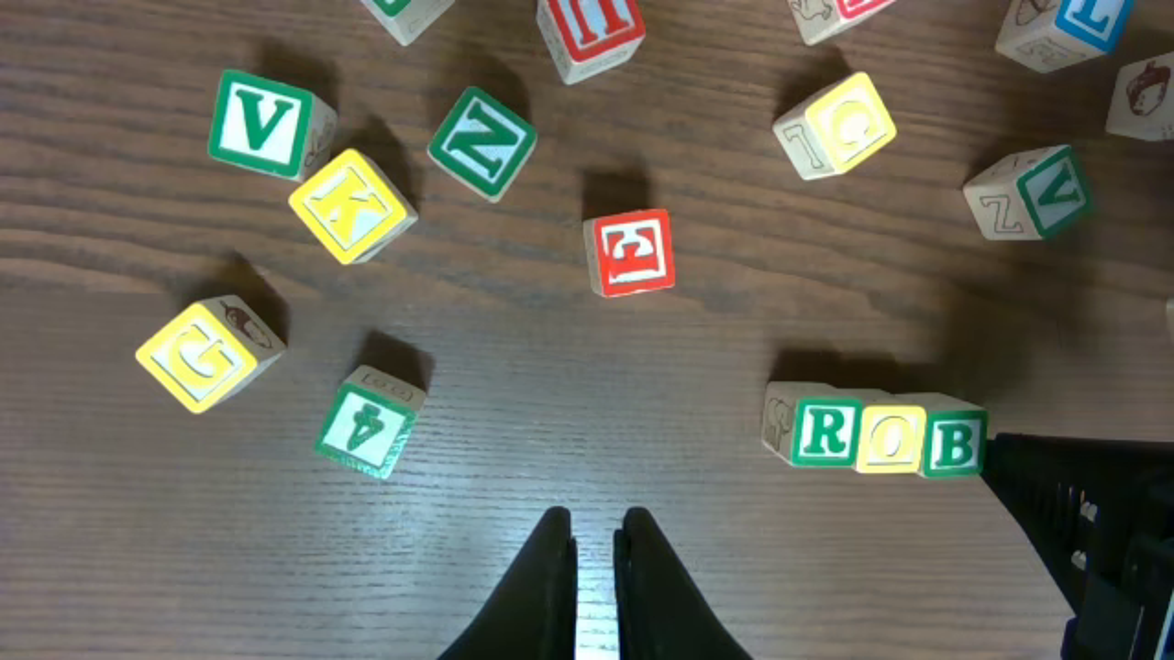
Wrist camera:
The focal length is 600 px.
Q1. If the gripper ignored the item closer to the image's top edge, which of the red block @ (630, 252) or the green block @ (373, 426) would it pick?
(1) the green block
(2) the red block
A1. 1

Q2. Which way should the wrist shift in the image, right or left, to go from hovering above the green block @ (373, 426) to hovering above the red block @ (630, 252)?
(1) right
(2) left
A2. 1

Q3. A hand sweeping in sideways from the right side of the frame would come level with which one first, the green block @ (373, 426) or the red block @ (630, 252)?
(1) the green block
(2) the red block
A3. 2

